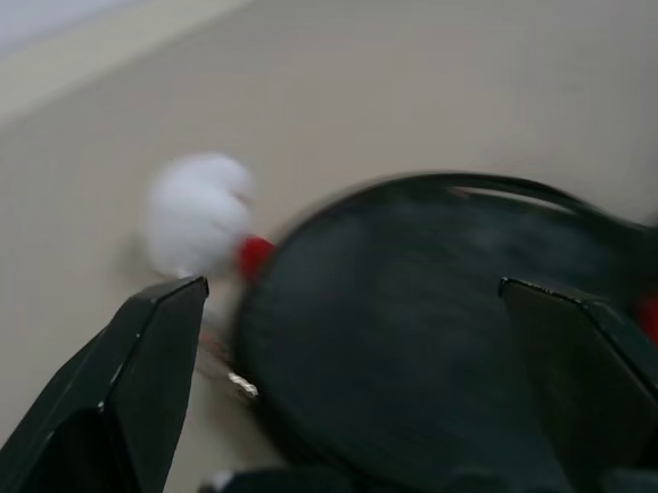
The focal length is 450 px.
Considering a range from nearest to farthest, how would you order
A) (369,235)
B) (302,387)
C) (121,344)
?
(121,344) → (302,387) → (369,235)

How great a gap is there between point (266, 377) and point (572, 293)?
0.413ft

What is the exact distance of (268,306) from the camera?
0.205 metres

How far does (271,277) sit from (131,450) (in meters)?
0.156

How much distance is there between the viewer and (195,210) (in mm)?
224

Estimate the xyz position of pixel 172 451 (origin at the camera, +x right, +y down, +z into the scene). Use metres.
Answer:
(-0.027, 0.036, 0.077)

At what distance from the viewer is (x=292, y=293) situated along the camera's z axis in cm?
21.2

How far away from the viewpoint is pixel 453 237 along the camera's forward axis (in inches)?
9.42

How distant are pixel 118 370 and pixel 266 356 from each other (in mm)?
127

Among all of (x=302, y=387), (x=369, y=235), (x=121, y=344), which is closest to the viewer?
(x=121, y=344)

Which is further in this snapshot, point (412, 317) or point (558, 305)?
point (412, 317)

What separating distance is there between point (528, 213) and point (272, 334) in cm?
15.3

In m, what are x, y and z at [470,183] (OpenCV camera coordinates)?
(0.083, -0.037, 0.265)

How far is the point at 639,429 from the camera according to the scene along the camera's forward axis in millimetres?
64

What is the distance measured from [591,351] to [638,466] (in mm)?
17

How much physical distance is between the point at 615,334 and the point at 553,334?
14mm

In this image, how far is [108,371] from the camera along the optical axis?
62 millimetres

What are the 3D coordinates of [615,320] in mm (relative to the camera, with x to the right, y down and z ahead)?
(47, 12, 74)

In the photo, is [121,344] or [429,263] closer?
[121,344]

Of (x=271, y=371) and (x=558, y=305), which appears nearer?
(x=558, y=305)

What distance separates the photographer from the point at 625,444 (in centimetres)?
6.6

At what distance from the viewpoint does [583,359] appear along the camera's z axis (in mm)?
75

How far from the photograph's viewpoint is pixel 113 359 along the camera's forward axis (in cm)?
6.4
